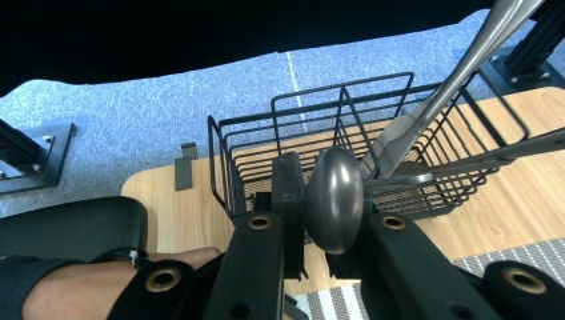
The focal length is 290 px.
point column 199, row 86/point column 448, row 219 farther from lens ... Point column 199, row 86.
Euclidean point column 448, row 219–point column 225, row 215 ... 24.2 centimetres.
point column 317, row 56 range from camera ... 141.2 centimetres.
point column 452, row 34 depth (from camera) ... 144.6 centimetres.
